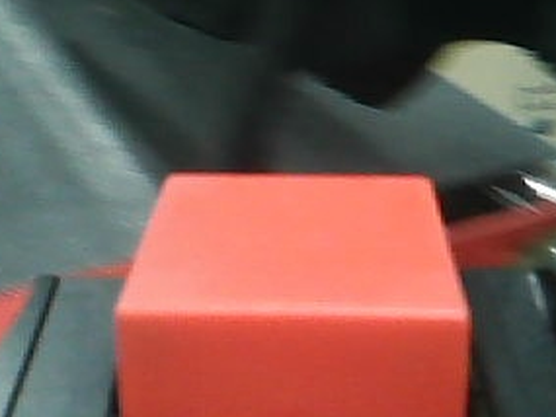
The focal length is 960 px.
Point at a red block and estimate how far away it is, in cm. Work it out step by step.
Pixel: (293, 316)
Edge pixels: (119, 375), (467, 375)
Span in the image = 467 - 119 = 348 px
Actual span ≈ 3.1 cm
Distance from the camera = focal length * actual span / span in the image = 960 * 3.1 / 348 = 8.6 cm
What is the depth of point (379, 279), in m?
0.089
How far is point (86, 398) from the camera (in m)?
0.084
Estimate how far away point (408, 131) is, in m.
0.780
